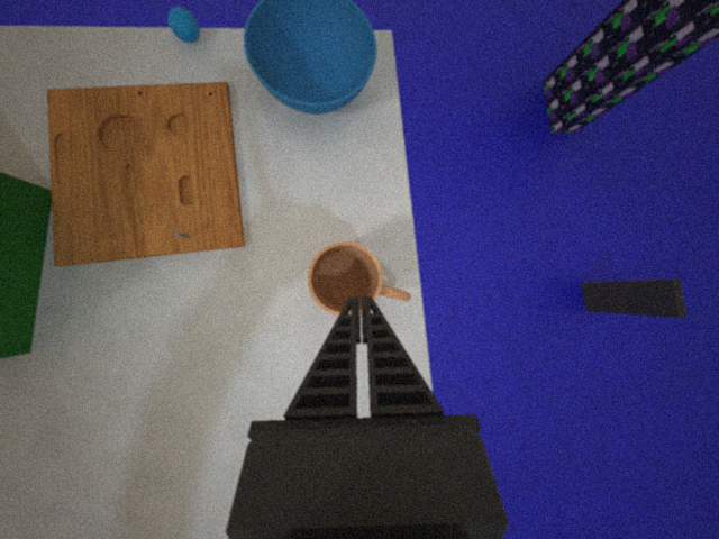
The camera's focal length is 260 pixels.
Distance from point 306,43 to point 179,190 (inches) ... 9.6 in
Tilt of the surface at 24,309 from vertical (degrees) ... 0°
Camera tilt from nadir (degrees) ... 8°
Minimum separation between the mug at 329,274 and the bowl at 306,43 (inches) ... 6.0 in
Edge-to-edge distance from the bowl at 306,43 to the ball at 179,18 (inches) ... 3.2 in
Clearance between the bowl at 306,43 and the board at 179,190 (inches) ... 2.0 in
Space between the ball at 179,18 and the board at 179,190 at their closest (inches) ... 2.0 in
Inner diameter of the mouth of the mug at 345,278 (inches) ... 2.6 in
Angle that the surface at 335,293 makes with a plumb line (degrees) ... 90°
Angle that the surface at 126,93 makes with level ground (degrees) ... 0°
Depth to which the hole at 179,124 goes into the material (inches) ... 0.2 in
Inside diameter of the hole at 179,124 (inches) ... 1.1 in
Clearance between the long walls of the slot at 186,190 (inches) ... 0.7 in
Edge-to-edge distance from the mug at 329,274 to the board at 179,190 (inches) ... 3.5 in
